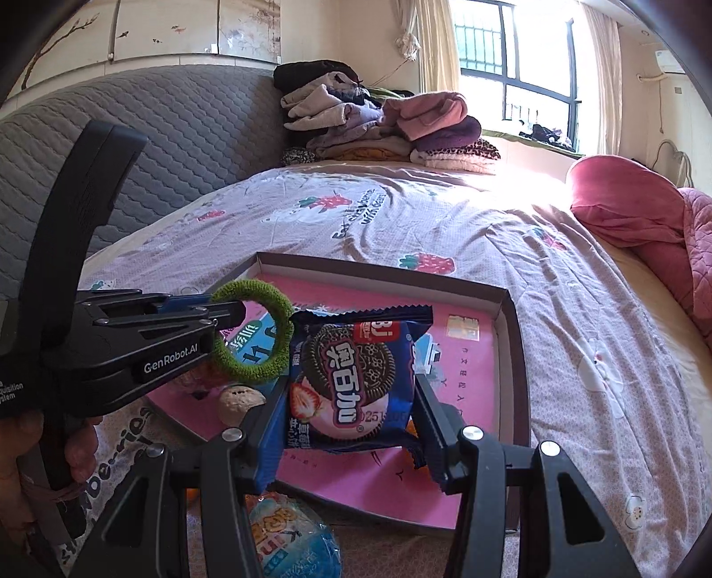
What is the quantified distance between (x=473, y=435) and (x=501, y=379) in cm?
14.3

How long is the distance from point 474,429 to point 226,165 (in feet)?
3.65

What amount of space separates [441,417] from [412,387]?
18mm

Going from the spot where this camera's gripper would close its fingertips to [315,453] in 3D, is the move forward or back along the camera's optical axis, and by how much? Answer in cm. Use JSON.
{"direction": "forward", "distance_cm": 2.7}

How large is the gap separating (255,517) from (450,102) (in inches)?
47.99

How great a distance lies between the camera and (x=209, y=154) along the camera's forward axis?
0.77 metres

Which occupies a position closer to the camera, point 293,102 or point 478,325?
point 478,325

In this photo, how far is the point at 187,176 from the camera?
0.71m

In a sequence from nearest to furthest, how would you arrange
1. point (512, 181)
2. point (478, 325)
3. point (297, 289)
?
point (478, 325) → point (297, 289) → point (512, 181)

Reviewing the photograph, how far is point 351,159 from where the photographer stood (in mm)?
1065

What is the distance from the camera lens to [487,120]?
6.835 feet

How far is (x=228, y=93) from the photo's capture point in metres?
0.76

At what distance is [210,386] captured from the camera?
18.2cm

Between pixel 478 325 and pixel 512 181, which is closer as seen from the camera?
pixel 478 325

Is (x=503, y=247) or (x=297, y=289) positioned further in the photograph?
(x=503, y=247)

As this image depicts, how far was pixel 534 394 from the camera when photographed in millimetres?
180

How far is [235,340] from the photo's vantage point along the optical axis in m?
0.24

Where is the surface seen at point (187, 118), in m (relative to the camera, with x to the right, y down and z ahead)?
(-0.571, -0.666, 0.633)

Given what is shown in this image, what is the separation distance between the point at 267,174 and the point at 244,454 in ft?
3.09

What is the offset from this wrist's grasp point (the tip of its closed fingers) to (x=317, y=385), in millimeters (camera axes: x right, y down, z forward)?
(-15, -7, -26)

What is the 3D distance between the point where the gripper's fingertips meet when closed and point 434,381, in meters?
0.09

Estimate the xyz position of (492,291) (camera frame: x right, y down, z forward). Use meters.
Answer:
(0.140, -0.020, 0.250)

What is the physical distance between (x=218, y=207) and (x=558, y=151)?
2858 millimetres

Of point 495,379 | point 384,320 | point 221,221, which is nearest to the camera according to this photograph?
point 384,320

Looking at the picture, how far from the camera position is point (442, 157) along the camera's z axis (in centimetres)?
91.3

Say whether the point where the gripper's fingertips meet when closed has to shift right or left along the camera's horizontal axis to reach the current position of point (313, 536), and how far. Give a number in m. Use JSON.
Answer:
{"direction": "left", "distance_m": 0.018}

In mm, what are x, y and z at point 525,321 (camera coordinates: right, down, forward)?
(182, 11, 249)
